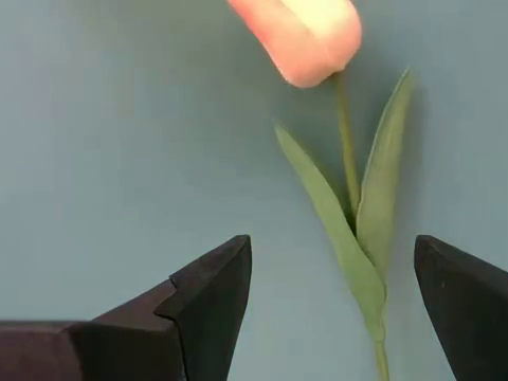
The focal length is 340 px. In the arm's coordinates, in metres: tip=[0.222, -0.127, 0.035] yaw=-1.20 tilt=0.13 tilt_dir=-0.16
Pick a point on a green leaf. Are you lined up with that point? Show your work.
Green leaf: pixel (373, 220)
Going straight down, the gripper lands at: (322, 212)
Gap right in the image: about 0.023 m
Gap up in the image: about -0.005 m
Image right, in the arm's axes = (cos(yaw), sin(yaw)) = (cos(-1.20), sin(-1.20)) = (0.362, -0.932)
Image up, in the arm's axes = (-sin(yaw), cos(yaw)) = (0.932, 0.362)
Move = gap right * image right + gap up * image up = 0.023 * (0.362, -0.932) + (-0.005) * (0.932, 0.362) = (0.004, -0.023) m
New position = tip + move = (0.222, -0.127) + (0.004, -0.023) = (0.226, -0.150) m
Length of the move = sqrt(0.004^2 + (-0.023)^2) = 0.023 m
Lined up (within 0.02 m)? 0.023 >= 0.02, so no
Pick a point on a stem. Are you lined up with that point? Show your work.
Stem: pixel (347, 127)
Going straight down, the gripper lands at: (322, 212)
Gap right in the image: about 0.011 m
Gap up in the image: about 0.037 m
Image right, in the arm's axes = (cos(yaw), sin(yaw)) = (cos(-1.20), sin(-1.20)) = (0.362, -0.932)
Image up, in the arm's axes = (-sin(yaw), cos(yaw)) = (0.932, 0.362)
Move = gap right * image right + gap up * image up = 0.011 * (0.362, -0.932) + 0.037 * (0.932, 0.362) = (0.038, 0.003) m
New position = tip + move = (0.222, -0.127) + (0.038, 0.003) = (0.260, -0.124) m
Length of the move = sqrt(0.038^2 + 0.003^2) = 0.038 m
Lined up (within 0.02 m)? 0.038 >= 0.02, so no
